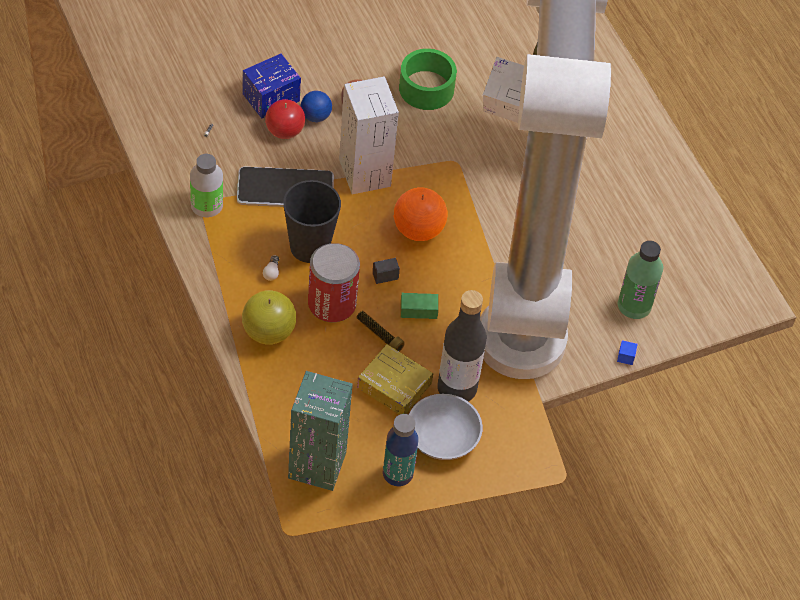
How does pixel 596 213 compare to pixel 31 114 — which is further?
pixel 31 114

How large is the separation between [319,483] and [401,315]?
1.055 feet

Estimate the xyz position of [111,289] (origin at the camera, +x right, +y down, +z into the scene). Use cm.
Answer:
(-56.5, -2.1, 404.3)

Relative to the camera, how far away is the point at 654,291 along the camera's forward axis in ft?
10.231

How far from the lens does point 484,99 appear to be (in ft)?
10.554

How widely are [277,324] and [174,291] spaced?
3.424 feet

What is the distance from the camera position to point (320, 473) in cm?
292.8

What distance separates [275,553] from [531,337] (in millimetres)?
906

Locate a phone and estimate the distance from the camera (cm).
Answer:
[273, 183], 325.7 cm

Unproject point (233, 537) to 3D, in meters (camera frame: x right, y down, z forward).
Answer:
(-0.303, 0.432, 3.753)

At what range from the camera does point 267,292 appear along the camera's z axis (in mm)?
3065

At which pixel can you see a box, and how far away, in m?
(319, 430), 2.834 m

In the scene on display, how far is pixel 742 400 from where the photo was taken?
157.28 inches

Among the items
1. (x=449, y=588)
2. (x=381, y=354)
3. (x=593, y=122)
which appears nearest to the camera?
(x=593, y=122)

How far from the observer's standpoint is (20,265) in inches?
159.88

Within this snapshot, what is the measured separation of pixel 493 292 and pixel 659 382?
108.9 centimetres

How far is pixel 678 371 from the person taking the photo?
4.023 m

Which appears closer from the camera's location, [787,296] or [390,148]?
[390,148]

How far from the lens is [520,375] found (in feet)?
10.096
